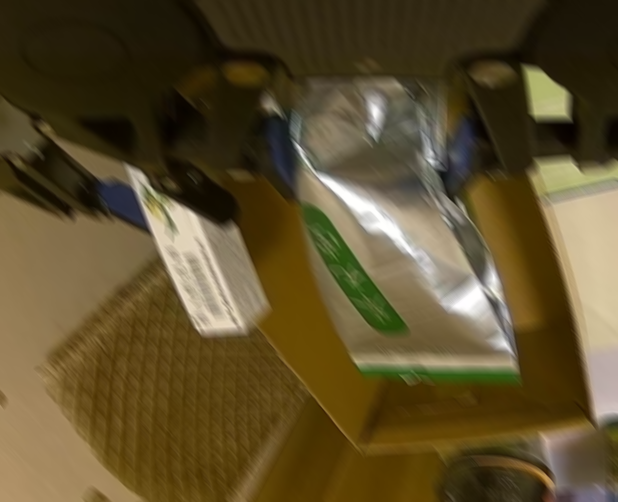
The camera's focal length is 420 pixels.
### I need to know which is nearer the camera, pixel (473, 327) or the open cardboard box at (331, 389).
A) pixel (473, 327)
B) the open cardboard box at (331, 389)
A)

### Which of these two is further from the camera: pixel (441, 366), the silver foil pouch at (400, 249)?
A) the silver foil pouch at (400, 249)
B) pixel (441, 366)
B)

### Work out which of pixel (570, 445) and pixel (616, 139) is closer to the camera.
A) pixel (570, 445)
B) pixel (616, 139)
B)

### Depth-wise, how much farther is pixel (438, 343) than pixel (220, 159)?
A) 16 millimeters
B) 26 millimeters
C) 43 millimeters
C)

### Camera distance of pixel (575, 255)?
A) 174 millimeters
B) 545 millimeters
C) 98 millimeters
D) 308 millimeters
D)

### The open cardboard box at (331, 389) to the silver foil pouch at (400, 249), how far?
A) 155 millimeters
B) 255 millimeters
B)

